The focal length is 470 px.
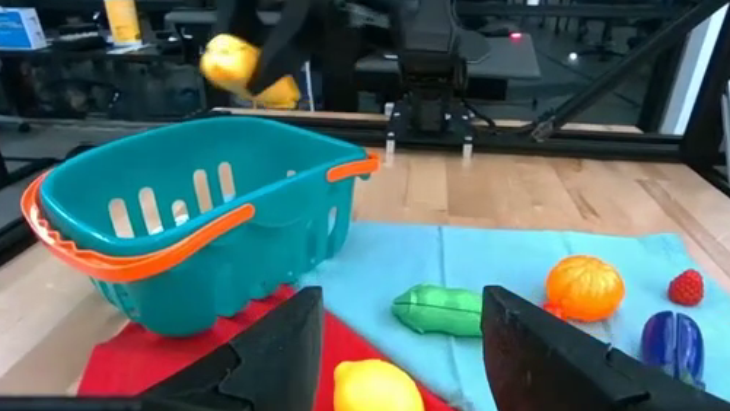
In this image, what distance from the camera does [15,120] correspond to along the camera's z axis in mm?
3387

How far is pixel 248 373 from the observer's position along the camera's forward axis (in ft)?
0.211

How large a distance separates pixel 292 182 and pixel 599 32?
141.54 inches

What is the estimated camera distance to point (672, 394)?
0.060 metres

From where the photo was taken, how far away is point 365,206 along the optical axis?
1.657ft

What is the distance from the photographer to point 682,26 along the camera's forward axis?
0.565 metres

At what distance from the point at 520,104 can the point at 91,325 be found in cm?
81.0

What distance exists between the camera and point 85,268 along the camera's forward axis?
25.4 cm

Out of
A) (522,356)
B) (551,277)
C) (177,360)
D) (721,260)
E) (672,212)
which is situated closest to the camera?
(522,356)

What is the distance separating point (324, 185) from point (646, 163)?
0.511 metres

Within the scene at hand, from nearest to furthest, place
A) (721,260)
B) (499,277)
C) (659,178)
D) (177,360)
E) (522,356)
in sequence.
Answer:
(522,356) → (177,360) → (499,277) → (721,260) → (659,178)

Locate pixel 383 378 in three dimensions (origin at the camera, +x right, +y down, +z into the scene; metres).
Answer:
(0.010, 0.089, 0.238)

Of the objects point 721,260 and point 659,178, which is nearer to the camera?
point 721,260

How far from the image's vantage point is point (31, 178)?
259.1cm

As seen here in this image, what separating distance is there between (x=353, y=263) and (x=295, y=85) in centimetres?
15.1

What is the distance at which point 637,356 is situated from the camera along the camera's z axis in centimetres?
30.3

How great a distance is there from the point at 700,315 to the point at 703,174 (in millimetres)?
348

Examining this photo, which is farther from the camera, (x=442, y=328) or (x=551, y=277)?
(x=551, y=277)

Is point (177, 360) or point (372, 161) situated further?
point (372, 161)

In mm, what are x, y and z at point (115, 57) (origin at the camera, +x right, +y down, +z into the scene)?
(-946, -560, 1797)

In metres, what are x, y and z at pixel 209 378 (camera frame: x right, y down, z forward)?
(-0.021, 0.024, 0.063)

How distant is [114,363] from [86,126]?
12.483 feet

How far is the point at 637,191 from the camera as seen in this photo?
55.4cm
